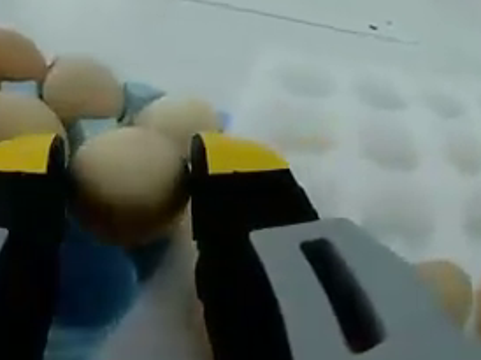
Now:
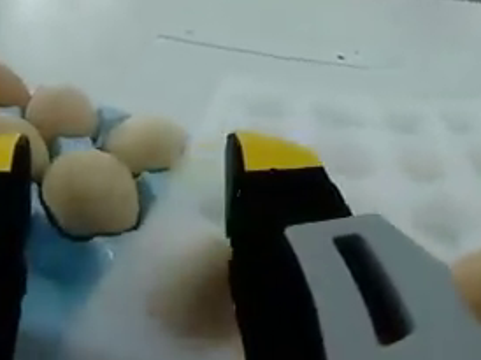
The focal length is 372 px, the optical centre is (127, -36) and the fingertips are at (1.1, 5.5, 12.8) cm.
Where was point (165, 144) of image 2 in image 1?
[201, 126]
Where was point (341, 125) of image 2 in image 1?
[381, 105]
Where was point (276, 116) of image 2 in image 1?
[311, 93]
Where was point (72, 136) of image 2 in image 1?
[95, 117]
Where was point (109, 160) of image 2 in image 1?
[138, 147]
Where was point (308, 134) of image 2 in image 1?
[346, 113]
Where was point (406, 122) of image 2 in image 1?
[444, 105]
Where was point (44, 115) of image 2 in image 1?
[64, 94]
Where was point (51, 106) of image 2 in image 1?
[72, 84]
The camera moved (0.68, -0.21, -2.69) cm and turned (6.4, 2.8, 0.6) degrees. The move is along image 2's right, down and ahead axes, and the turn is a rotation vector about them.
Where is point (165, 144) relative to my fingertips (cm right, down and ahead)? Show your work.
Same point in image 1: (201, 126)
Lens distortion: too large to triangulate
Estimated depth ≈ 17.0 cm
Right of the camera ≈ 1.9 cm
Down from the camera ≈ 9.0 cm
Offset = (right, down, depth) - fingertips = (1.9, 9.0, 17.0) - (1.1, 5.5, 12.8) = (0.8, 3.5, 4.2) cm
Is that point where the fingertips would close? no
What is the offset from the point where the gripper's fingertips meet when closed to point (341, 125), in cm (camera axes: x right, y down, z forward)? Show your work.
Same point in image 1: (381, 105)
Lens distortion: too large to triangulate
Estimated depth ≈ 19.9 cm
Right of the camera ≈ 14.1 cm
Down from the camera ≈ 10.6 cm
Offset = (right, down, depth) - fingertips = (14.1, 10.6, 19.9) - (1.1, 5.5, 12.8) = (13.0, 5.1, 7.1) cm
Is that point where the fingertips would close? no
